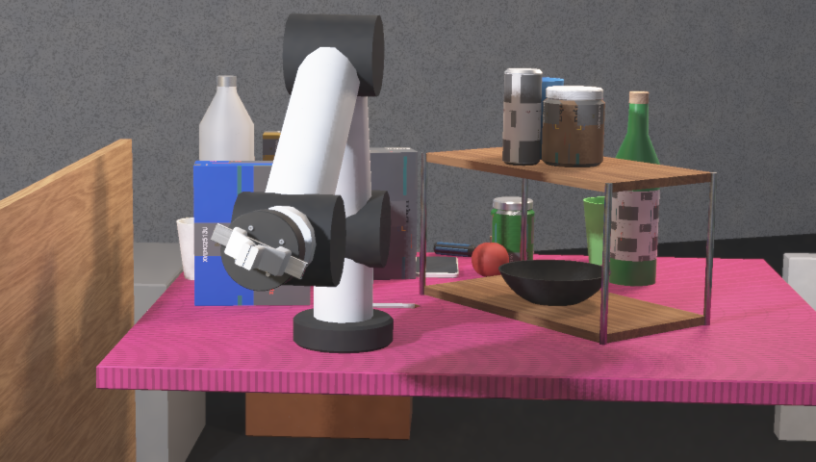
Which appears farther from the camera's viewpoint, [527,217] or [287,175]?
[527,217]

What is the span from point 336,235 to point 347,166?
283mm

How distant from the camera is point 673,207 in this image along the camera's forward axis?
660.3cm

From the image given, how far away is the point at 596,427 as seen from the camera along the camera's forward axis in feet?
12.967

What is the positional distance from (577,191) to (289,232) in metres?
4.896

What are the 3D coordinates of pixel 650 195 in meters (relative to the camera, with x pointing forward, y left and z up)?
(2.476, -0.378, 0.055)

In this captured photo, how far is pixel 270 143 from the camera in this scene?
2.635 meters

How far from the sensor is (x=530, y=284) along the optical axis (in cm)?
224.6

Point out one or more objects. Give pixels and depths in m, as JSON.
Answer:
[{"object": "bottle", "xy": [635, 208], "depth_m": 2.474}, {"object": "bowl", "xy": [552, 288], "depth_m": 2.239}]

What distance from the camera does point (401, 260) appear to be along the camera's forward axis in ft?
8.244

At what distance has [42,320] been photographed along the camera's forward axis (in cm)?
218.4

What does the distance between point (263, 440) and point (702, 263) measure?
1465 mm

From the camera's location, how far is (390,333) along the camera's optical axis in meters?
2.074

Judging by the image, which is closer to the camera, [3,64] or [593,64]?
[3,64]

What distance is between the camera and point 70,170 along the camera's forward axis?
233.5 cm

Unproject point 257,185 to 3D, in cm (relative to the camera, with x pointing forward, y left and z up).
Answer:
(228.1, 21.6, 6.6)

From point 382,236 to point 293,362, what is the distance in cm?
19.9

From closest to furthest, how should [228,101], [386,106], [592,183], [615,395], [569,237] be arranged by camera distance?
1. [615,395]
2. [592,183]
3. [228,101]
4. [386,106]
5. [569,237]
